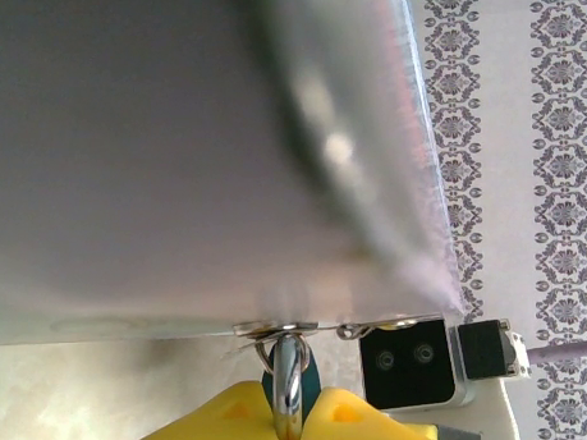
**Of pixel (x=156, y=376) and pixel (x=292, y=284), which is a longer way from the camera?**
pixel (x=156, y=376)

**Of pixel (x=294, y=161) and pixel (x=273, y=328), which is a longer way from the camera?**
pixel (x=273, y=328)

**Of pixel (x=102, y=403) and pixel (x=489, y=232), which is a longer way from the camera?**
pixel (x=489, y=232)

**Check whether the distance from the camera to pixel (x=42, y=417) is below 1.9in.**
No.

